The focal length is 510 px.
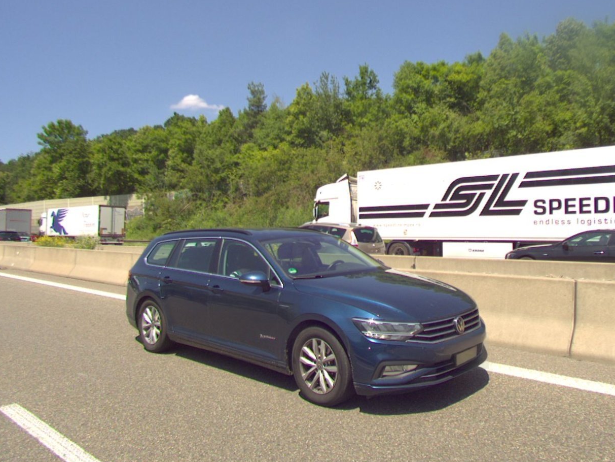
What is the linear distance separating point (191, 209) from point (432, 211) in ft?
155

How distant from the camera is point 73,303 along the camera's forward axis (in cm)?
1042

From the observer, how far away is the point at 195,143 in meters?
74.4

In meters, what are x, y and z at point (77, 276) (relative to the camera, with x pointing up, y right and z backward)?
(-1.24, -6.44, -14.77)

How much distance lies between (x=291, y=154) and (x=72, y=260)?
143ft

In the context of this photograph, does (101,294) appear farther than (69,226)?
No

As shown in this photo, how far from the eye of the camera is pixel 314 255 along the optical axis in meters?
6.39

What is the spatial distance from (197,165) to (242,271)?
6282 cm

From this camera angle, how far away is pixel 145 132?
81208 mm

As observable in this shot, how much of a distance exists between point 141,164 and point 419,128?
163 feet

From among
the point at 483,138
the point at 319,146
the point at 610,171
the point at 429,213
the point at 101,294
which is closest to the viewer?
the point at 101,294

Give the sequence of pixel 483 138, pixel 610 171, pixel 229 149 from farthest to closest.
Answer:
1. pixel 229 149
2. pixel 483 138
3. pixel 610 171

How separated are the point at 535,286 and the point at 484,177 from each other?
1294 centimetres

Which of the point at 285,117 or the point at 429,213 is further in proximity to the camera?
the point at 285,117

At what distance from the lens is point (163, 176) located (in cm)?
7723

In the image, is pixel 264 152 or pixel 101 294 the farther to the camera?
pixel 264 152

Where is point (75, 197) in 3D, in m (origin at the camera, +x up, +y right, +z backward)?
(4.85, -34.21, -77.37)

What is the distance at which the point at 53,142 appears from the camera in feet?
265

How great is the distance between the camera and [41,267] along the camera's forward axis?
17108 millimetres

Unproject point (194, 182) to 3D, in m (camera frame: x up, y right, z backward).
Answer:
(5.91, -13.82, -63.47)

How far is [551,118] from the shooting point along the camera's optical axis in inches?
1412

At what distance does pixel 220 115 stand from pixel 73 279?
5627 centimetres

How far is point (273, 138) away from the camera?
59.5 meters
